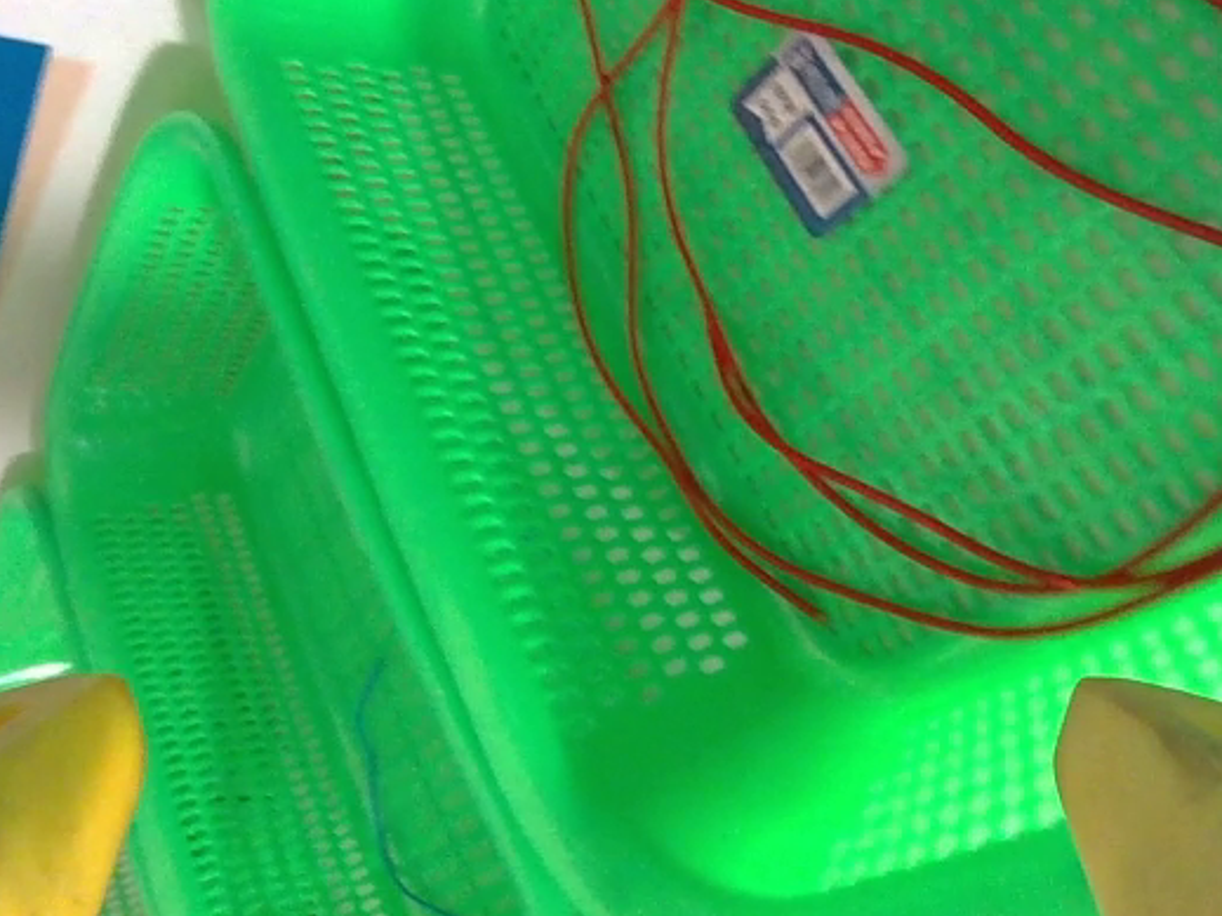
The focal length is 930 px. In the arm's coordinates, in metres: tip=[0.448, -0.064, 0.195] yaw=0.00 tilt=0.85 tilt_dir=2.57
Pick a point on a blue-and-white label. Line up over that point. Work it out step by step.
Blue-and-white label: pixel (829, 149)
Where the gripper would land: (1101, 513)
Offset right in the image ≈ -0.071 m
Offset up in the image ≈ 0.095 m
Image right, in the arm's axes = (cos(yaw), sin(yaw)) = (cos(0.00), sin(0.00)) = (1.000, 0.000)
Image up, in the arm's axes = (-sin(yaw), cos(yaw)) = (0.000, 1.000)
Move = offset right * image right + offset up * image up = -0.071 * (1.000, 0.000) + 0.095 * (0.000, 1.000) = (-0.071, 0.095) m
New position = tip + move = (0.448, -0.064) + (-0.071, 0.095) = (0.377, 0.031) m
Distance to move = sqrt((-0.071)^2 + 0.095^2) = 0.119 m
Lined up before the move (within 0.02 m)? 0.119 >= 0.02, so no
